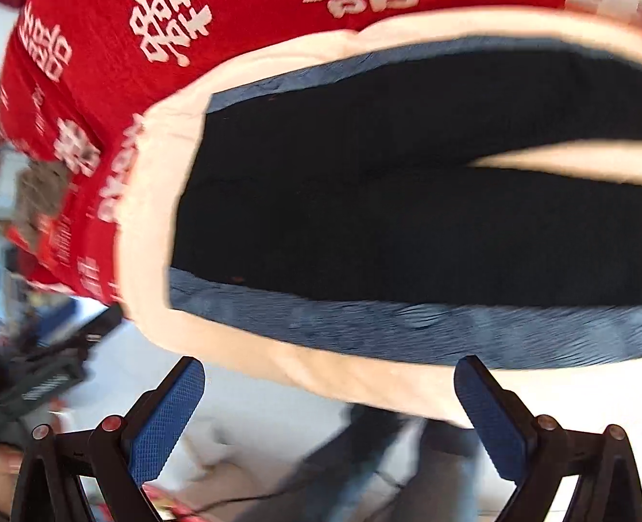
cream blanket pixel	(x=383, y=379)
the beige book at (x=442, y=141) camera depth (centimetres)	not found
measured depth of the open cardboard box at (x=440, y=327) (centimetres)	can't see any open cardboard box
